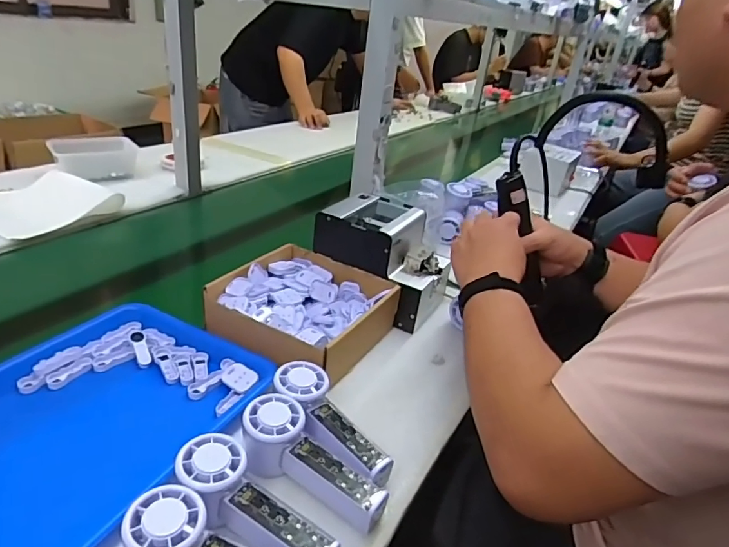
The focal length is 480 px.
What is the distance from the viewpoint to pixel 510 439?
1.259ft

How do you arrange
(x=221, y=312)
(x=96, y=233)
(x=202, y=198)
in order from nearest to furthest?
(x=221, y=312), (x=96, y=233), (x=202, y=198)

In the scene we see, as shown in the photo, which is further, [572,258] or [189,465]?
[572,258]

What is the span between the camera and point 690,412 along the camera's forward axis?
30.9 centimetres

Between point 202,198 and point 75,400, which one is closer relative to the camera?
point 75,400

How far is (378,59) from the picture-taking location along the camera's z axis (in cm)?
75.7

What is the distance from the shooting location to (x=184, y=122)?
100.6 centimetres

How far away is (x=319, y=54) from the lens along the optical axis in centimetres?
200.9

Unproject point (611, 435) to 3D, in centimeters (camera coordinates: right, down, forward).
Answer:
(16.8, 11.0, 32.8)

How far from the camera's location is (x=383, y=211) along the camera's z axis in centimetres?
78.8

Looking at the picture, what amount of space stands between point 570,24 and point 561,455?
223.7cm

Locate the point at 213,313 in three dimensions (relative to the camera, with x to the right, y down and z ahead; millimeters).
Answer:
(-195, 52, 617)

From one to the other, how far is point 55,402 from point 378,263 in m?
0.424

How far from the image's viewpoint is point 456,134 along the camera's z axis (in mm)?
2773

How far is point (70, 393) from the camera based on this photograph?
0.523m

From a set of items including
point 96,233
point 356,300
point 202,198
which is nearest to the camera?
point 356,300

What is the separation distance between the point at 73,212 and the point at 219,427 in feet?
2.204

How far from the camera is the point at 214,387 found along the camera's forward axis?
1.772 ft

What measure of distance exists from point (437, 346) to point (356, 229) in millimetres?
201

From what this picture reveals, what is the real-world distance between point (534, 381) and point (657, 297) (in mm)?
109

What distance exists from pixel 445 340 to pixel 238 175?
0.842 meters

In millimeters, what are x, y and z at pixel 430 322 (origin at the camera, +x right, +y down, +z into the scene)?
(101, 74, 734)

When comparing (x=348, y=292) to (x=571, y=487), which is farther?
(x=348, y=292)
